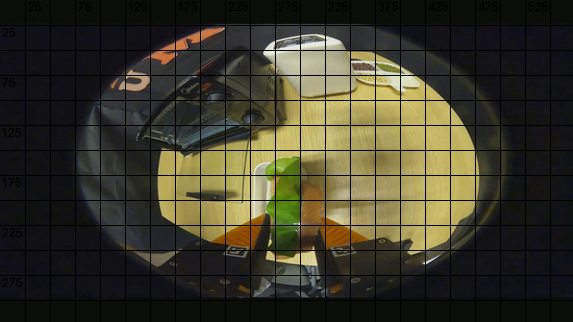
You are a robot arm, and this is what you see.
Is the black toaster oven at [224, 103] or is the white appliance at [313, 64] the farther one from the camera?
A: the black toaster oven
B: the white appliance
B
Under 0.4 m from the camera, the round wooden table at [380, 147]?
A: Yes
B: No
A
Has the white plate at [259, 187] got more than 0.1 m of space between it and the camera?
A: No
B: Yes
B
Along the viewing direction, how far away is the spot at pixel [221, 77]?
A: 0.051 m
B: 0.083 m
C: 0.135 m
C
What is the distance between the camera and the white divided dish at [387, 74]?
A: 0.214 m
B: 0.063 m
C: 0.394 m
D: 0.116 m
A
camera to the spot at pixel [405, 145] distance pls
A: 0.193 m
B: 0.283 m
A
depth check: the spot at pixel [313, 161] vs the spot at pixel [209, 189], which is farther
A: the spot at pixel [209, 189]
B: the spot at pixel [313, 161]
A
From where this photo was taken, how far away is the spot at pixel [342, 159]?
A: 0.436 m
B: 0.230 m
B
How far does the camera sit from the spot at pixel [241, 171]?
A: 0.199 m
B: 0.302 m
B
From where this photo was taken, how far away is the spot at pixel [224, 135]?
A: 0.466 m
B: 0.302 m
B
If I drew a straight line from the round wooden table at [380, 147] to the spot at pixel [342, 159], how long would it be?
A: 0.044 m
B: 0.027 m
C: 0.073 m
C
